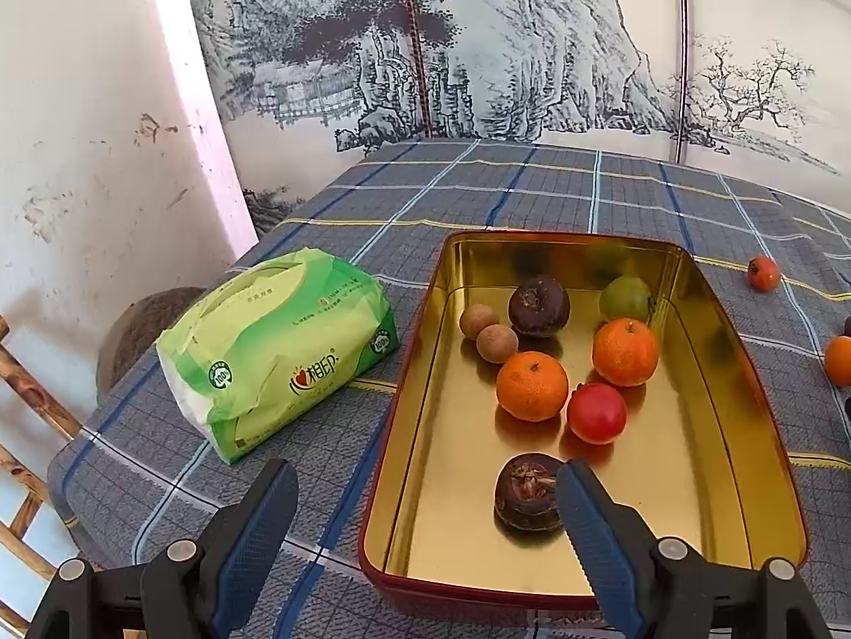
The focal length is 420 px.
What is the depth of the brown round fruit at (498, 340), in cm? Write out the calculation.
True size ~ 2.5 cm
Edge pixels: (482, 358), (511, 328)
Size in pixels = sqrt((511 - 482)**2 + (358 - 328)**2) = 42 px
Distance from the camera = focal length * true size / size in pixels = 420 * 2.5 / 42 = 25.0 cm
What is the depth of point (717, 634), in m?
0.117
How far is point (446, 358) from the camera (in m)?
0.264
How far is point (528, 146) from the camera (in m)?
0.621
